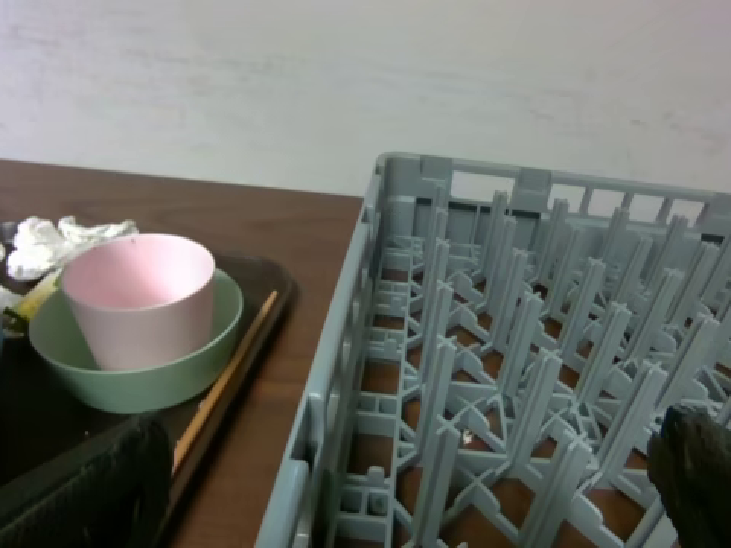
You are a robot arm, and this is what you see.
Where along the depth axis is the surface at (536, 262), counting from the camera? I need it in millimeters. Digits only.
463
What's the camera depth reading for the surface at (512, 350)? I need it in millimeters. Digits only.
303
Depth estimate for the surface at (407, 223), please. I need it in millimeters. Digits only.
476
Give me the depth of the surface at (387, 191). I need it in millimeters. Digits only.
452
